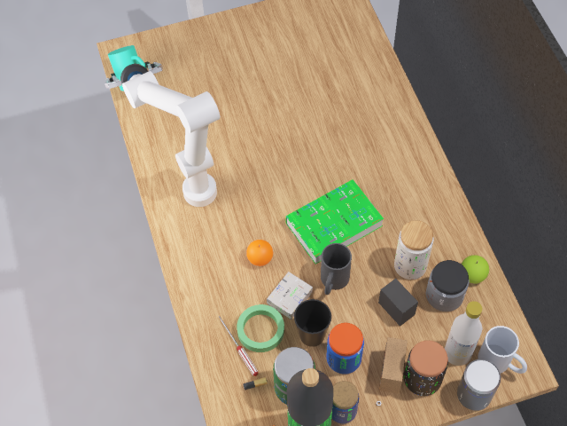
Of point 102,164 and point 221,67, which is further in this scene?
point 102,164

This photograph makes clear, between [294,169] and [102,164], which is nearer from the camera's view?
[294,169]

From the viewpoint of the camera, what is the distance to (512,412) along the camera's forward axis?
2.755 meters

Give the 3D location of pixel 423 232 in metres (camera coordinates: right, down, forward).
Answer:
(0.301, 0.041, 2.036)

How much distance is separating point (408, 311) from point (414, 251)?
130 millimetres

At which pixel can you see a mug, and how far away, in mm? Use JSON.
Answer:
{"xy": [335, 260], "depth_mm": 2151}

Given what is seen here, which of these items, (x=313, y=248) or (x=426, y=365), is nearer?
(x=426, y=365)

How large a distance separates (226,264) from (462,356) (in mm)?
568

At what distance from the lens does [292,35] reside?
2.515 metres

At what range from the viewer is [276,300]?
2.100 metres

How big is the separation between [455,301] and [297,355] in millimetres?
384

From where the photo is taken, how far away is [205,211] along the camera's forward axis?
2247mm

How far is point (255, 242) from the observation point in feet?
7.031

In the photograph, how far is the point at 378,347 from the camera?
2.067 metres

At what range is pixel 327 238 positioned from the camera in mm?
2166

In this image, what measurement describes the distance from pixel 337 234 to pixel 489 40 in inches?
22.82

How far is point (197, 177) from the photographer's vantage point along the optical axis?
2170 millimetres

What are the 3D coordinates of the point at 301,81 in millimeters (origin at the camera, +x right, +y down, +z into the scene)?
(47, -338, 2437)
